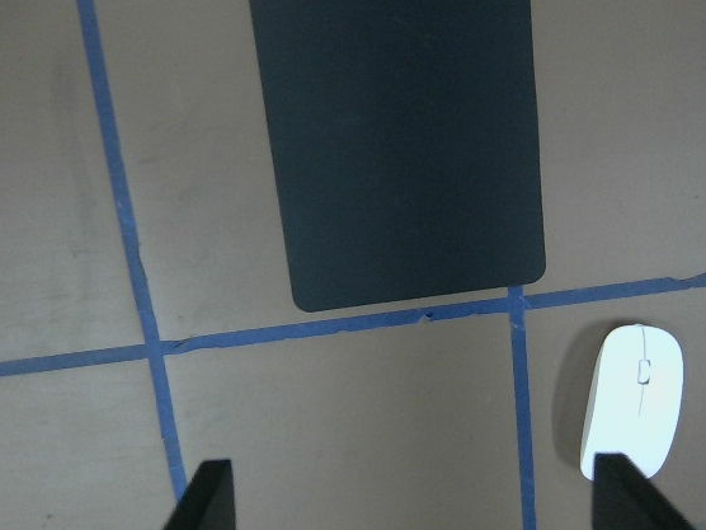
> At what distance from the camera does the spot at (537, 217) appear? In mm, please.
~369mm
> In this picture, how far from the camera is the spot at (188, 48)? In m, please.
~0.347m
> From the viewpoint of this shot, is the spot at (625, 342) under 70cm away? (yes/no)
yes
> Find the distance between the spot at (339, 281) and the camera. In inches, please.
~14.9in
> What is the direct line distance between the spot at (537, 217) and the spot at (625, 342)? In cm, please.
~9.9cm
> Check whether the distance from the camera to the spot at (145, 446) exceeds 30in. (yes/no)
no
